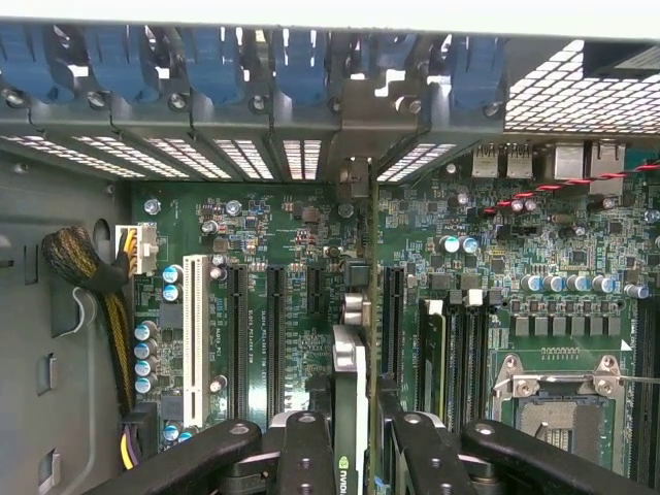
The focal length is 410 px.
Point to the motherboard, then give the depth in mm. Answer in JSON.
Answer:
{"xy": [279, 237], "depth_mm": 214}

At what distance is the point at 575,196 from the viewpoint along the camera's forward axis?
22.1cm

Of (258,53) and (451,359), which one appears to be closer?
(258,53)

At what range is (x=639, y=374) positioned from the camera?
0.737ft

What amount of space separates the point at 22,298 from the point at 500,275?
21.6 centimetres

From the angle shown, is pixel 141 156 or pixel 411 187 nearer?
pixel 141 156

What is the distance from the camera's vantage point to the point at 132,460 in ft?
0.593

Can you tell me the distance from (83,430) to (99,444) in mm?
18

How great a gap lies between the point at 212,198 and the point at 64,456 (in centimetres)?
13.1

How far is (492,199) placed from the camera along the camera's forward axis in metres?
0.218

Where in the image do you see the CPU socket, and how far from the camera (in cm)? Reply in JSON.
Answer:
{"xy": [557, 397], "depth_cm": 22.2}

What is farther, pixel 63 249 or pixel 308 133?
pixel 63 249

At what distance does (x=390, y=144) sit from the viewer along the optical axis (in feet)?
0.418

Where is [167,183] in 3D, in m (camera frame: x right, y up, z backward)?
(-0.084, 0.036, -0.211)

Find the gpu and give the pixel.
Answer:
(348,361)

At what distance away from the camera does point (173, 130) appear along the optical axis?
4.29 inches

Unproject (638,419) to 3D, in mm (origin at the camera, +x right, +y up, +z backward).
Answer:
(175, -94, -226)

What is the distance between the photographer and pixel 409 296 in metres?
0.218

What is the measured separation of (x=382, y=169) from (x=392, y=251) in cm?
5.9

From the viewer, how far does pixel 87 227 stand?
0.180 m
